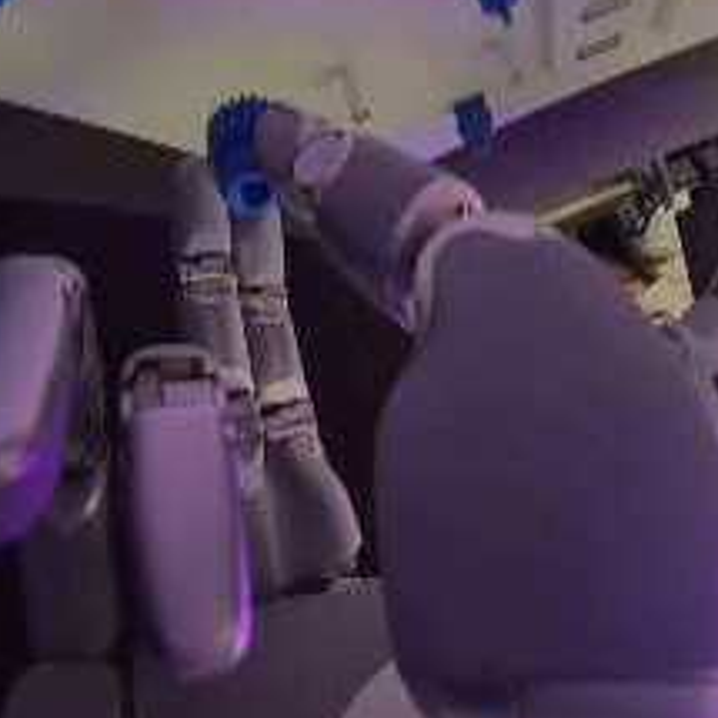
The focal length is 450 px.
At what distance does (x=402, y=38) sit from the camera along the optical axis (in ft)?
0.535

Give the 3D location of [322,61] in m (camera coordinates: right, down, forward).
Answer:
(-0.015, -0.094, 0.163)

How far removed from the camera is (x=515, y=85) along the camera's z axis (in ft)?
0.747

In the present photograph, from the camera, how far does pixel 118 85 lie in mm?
130

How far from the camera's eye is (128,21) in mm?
107

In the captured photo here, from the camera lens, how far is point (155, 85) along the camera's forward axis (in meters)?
0.139

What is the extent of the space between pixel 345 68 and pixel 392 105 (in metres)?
0.048

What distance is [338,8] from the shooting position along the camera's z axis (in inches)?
5.31

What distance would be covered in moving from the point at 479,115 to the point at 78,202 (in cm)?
22.0

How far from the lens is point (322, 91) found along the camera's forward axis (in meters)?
0.184

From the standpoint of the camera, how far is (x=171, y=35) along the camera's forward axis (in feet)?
0.392

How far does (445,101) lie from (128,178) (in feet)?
0.568

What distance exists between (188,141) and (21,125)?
0.073 m

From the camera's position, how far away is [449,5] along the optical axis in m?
0.149

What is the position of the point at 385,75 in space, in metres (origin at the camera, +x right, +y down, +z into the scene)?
(0.012, -0.102, 0.187)

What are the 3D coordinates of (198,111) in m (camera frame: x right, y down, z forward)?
(-0.066, -0.080, 0.165)

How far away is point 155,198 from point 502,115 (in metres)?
0.216

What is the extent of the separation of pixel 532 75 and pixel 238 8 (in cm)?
17.0
